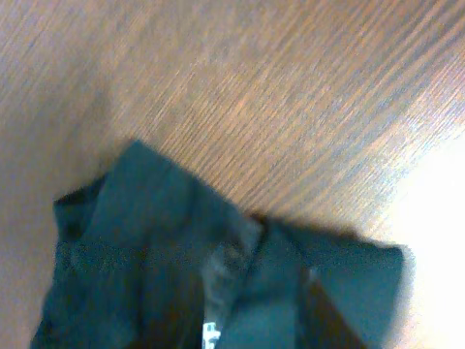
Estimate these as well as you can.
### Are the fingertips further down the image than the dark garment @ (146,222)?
yes

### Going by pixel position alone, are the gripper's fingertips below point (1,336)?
no

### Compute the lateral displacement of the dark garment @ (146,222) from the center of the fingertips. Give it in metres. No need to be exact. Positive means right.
-0.05

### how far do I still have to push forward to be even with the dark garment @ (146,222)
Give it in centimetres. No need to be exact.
7

